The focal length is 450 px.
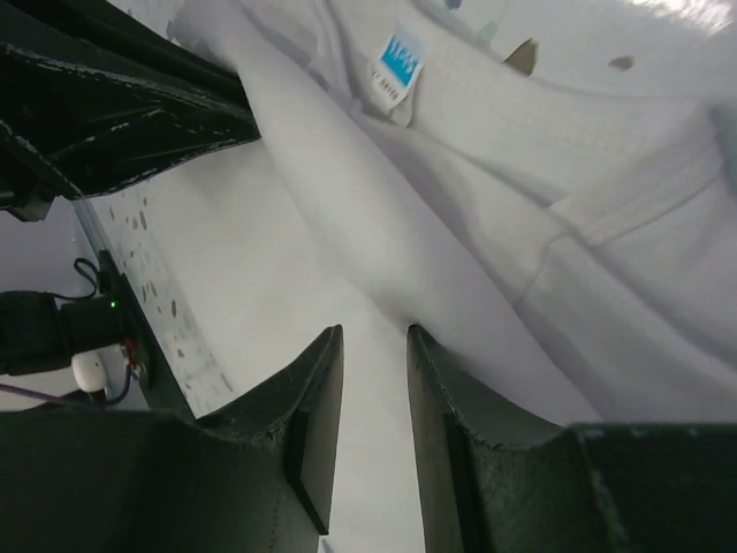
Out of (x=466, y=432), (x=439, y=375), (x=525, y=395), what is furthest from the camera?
(x=525, y=395)

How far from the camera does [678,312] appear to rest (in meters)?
0.11

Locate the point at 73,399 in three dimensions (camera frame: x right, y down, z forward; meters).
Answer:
(-0.519, 0.197, 0.762)

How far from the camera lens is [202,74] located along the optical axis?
17.7cm

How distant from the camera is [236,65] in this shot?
0.18 metres

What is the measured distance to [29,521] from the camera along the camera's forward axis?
0.03 metres

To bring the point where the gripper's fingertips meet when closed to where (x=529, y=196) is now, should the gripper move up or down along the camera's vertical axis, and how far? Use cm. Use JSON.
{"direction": "up", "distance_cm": 4.4}

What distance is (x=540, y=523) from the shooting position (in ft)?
0.13

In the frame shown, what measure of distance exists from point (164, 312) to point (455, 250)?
40.4 cm

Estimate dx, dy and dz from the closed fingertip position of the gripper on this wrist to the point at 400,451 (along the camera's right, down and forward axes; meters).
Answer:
(0.011, 0.051, 0.038)

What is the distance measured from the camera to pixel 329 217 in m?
0.16

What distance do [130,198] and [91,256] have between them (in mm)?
275

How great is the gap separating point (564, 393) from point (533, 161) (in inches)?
2.61

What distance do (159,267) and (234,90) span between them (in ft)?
1.00

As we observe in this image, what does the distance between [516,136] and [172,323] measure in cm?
40.5

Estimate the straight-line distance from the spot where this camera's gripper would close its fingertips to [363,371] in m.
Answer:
0.05

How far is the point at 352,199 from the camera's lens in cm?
15.2

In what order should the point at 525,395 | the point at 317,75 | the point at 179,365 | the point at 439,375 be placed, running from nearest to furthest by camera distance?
the point at 439,375 < the point at 525,395 < the point at 317,75 < the point at 179,365

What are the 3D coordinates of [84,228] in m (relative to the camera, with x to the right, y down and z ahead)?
(-0.447, -0.084, 0.683)

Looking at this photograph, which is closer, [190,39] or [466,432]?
[466,432]

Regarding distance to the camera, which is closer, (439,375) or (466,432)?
(466,432)

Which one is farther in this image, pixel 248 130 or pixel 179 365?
pixel 179 365

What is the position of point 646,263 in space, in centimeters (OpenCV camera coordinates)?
(6.9, -0.5, 11.5)

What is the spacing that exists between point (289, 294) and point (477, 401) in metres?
0.16

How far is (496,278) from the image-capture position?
0.15 meters

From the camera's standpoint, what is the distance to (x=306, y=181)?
0.530 ft

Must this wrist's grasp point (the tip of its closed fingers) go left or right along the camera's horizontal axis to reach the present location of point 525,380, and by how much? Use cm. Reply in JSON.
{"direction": "right", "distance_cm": 4.2}
